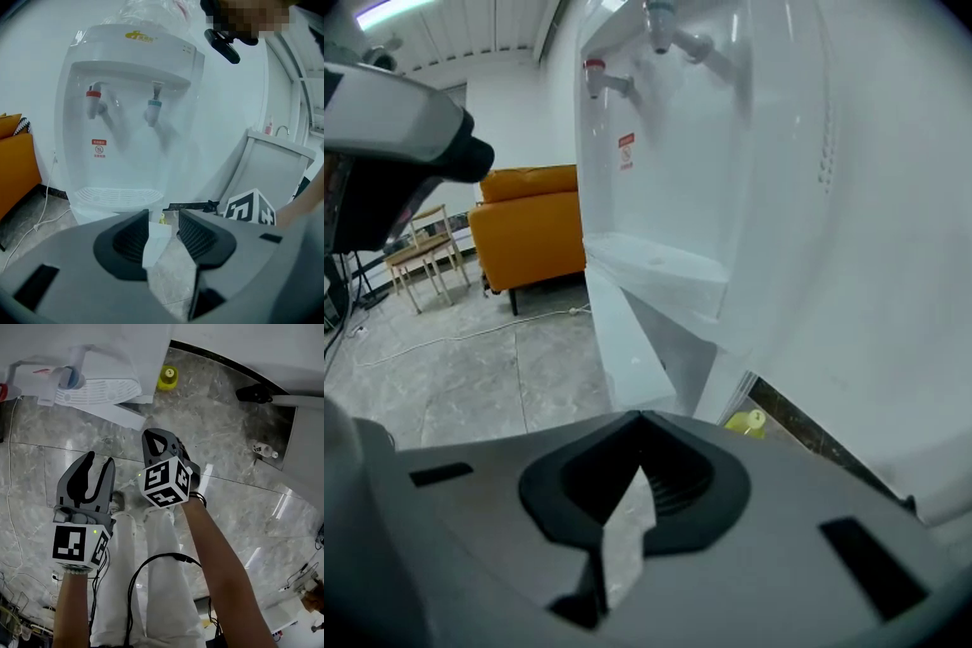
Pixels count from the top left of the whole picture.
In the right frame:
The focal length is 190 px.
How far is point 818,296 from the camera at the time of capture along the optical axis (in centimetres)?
29.6

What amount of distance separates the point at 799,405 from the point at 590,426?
53.8cm

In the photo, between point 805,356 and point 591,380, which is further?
point 591,380

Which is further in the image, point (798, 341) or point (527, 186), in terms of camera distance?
point (527, 186)

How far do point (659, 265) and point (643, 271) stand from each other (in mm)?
15

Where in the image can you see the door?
(626, 333)

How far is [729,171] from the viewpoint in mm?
115

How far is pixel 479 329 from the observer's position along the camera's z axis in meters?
0.756

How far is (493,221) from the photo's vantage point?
1.950 ft

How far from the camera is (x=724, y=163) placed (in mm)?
115

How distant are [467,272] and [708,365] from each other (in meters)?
2.248

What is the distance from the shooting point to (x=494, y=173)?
0.504 m

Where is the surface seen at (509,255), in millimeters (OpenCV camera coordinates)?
(-617, -306, 707)

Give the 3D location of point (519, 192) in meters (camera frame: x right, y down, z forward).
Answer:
(-0.532, -0.550, 0.601)

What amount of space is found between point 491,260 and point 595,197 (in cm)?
74.5

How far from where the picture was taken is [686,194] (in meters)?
0.154

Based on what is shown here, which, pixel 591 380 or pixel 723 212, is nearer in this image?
pixel 723 212

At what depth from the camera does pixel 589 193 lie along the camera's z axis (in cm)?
24.9
